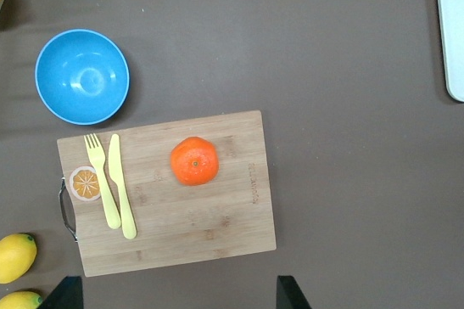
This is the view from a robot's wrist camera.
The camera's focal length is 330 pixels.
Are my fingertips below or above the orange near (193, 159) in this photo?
Below.
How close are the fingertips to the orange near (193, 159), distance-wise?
0.315 metres.
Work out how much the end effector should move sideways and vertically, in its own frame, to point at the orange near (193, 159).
0.001 metres to the left, 0.035 metres up.
